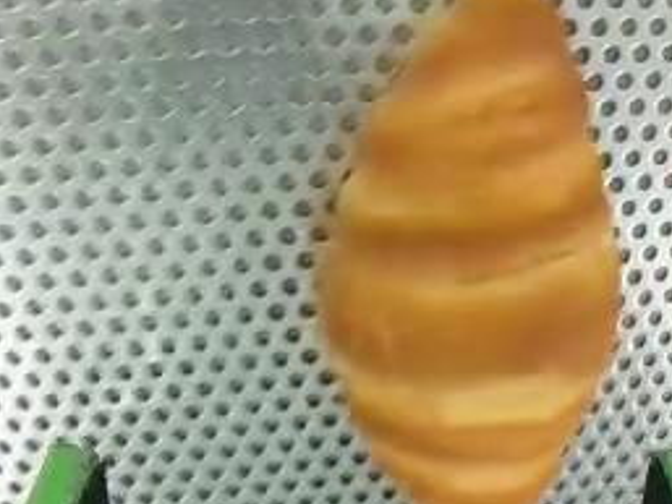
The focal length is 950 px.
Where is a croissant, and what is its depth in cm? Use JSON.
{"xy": [479, 249], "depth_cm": 19.5}
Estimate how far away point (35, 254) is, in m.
0.224
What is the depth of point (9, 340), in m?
0.231
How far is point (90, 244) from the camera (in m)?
0.227
